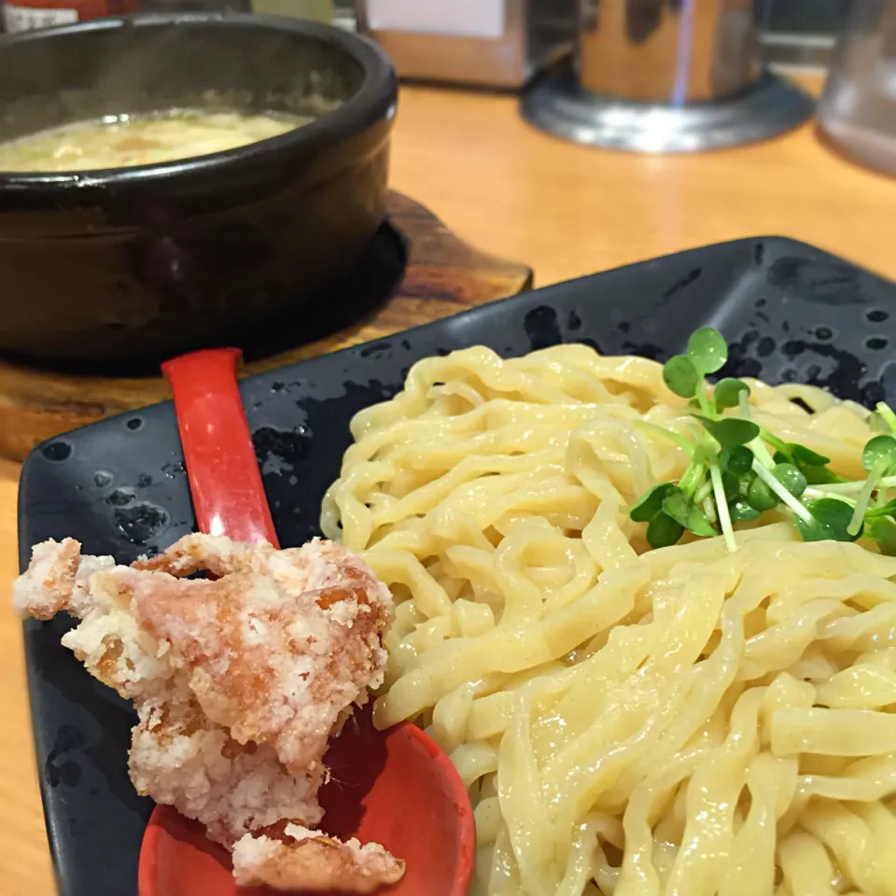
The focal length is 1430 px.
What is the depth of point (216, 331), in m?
0.375
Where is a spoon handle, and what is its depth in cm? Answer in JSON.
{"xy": [219, 447], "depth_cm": 32.0}
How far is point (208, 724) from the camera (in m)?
0.252
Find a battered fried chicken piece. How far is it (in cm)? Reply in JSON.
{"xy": [231, 686], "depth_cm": 24.6}
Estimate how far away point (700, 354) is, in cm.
33.5
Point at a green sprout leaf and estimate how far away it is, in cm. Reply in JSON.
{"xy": [827, 521], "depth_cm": 29.4}
